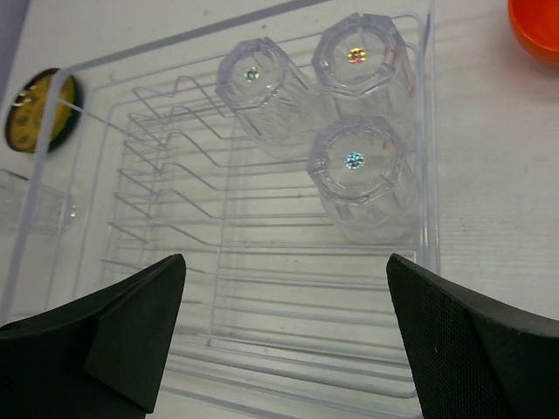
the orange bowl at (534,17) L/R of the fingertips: right
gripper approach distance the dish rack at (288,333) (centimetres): 4.1
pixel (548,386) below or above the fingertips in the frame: below
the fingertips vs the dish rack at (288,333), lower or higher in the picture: higher
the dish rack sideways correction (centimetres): 0.3 to the right
